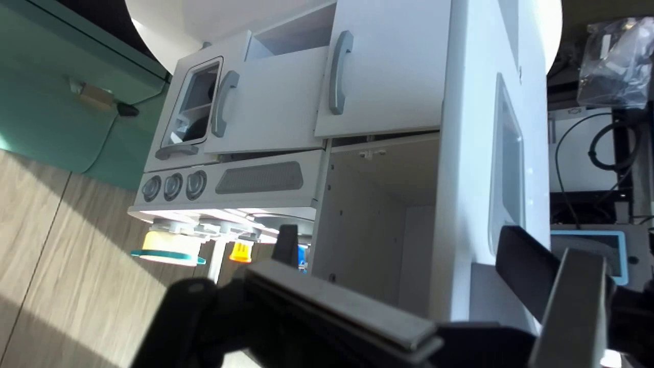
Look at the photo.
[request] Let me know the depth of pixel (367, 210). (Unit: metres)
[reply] 0.622 metres.
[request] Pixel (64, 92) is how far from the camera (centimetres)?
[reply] 225.0 centimetres.
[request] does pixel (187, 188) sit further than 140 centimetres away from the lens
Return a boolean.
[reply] False
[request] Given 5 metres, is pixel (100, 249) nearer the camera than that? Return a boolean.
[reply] True
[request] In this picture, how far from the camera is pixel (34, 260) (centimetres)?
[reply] 223.0 centimetres.
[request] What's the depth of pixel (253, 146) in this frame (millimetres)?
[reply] 602 millimetres.
